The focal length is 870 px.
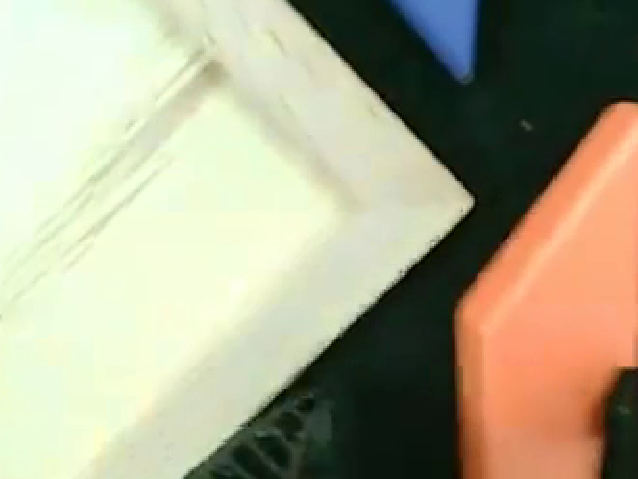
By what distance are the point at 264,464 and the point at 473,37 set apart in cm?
5.7

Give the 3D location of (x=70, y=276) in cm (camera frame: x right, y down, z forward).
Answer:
(-3.1, 0.5, 11.6)

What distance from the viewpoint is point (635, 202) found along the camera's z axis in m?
0.110

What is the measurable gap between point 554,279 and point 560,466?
2.9 cm

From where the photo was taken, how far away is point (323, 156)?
4.30 inches

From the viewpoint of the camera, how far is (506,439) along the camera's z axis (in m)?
0.112

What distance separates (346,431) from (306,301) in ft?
0.074

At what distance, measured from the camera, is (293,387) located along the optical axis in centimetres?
12.0

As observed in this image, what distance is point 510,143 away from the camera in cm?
11.2

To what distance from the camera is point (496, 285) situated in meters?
0.107

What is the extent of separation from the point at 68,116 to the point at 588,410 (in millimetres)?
78

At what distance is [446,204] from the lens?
10.8cm

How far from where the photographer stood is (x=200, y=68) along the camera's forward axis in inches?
4.29

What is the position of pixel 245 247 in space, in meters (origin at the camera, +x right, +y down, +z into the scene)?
(-0.009, 0.001, 0.114)

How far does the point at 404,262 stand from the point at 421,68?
0.080 feet

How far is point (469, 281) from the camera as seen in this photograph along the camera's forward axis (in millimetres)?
117

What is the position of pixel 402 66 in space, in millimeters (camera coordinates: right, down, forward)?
(10, -22, 110)
